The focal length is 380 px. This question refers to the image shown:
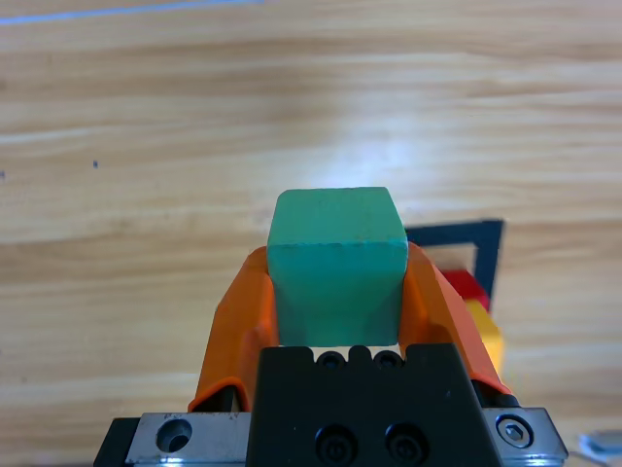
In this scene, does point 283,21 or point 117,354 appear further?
point 117,354

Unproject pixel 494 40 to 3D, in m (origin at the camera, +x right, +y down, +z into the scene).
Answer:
(0.112, -0.120, 0.231)

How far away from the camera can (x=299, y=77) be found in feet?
0.788

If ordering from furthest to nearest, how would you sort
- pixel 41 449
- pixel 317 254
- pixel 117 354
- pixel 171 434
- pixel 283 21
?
pixel 41 449, pixel 117 354, pixel 283 21, pixel 317 254, pixel 171 434

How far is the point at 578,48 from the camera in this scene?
23.3 centimetres

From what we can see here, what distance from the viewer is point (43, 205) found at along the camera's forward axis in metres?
0.275

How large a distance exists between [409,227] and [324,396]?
23.0cm

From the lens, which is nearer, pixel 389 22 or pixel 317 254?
pixel 317 254

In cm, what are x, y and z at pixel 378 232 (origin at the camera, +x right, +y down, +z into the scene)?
(2.0, -0.1, 11.3)

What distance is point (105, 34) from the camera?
229 mm

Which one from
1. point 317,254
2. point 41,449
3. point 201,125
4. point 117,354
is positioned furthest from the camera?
point 41,449

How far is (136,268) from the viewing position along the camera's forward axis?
0.297 metres

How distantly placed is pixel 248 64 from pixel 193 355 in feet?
0.792

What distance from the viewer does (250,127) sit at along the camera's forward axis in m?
0.253

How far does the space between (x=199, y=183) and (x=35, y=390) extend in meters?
0.265

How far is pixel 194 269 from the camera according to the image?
298mm

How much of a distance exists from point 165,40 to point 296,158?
10.7 cm

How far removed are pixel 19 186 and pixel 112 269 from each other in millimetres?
85

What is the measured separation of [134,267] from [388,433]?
278 millimetres

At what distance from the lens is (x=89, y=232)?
0.284 meters

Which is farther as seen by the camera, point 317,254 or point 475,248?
point 475,248

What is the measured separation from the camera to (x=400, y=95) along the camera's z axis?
24.5cm

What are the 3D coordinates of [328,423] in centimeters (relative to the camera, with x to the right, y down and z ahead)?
(0.3, 3.1, 6.4)
